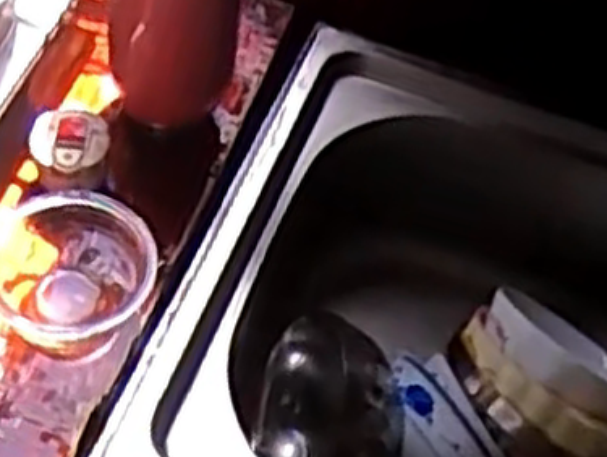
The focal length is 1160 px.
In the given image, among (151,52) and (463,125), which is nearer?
(151,52)

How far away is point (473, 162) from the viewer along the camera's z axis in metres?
0.827

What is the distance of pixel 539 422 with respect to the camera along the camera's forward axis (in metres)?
0.728

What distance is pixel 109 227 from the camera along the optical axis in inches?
24.86

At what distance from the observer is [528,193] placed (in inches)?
32.61

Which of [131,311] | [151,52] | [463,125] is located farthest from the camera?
[463,125]

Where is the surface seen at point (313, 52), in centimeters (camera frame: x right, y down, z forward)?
(0.7, -12.4, 81.3)

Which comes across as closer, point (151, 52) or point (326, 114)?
point (151, 52)

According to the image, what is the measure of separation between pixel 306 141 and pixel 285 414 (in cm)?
18.1

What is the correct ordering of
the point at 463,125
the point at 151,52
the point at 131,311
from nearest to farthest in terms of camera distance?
the point at 131,311
the point at 151,52
the point at 463,125

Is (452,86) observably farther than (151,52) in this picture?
Yes

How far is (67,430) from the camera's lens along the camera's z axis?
61.0cm

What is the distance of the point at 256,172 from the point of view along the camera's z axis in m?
0.732

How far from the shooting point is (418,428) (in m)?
0.736

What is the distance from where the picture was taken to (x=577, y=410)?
28.43 inches

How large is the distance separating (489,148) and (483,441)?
20.3cm

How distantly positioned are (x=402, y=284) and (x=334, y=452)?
213 mm

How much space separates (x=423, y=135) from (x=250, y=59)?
0.135 m

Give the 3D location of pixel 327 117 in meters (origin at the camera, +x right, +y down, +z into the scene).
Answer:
(0.017, -0.078, 0.817)

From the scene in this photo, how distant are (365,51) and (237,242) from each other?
7.73 inches

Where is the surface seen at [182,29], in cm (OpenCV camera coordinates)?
(-7.3, -12.0, 69.2)

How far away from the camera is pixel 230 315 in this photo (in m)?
0.674

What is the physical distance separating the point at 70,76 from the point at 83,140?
0.386 ft
